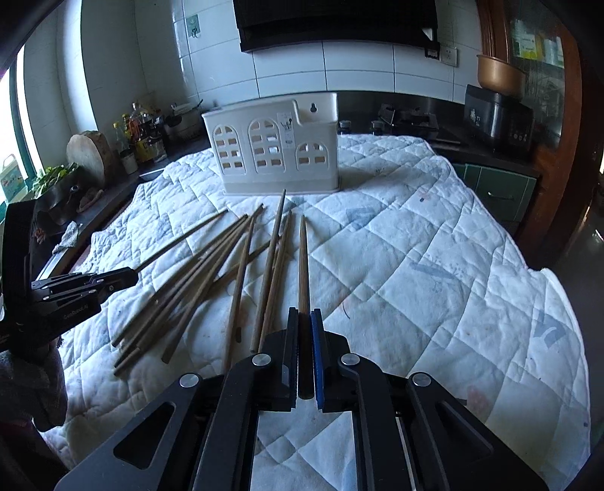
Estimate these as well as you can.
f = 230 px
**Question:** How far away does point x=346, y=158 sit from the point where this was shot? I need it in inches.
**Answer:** 17.0 inches

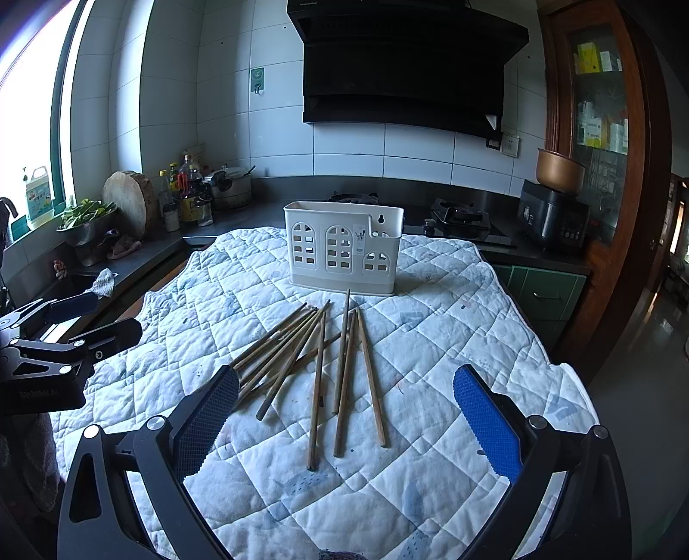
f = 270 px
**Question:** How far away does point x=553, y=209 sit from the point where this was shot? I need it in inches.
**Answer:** 27.3 inches

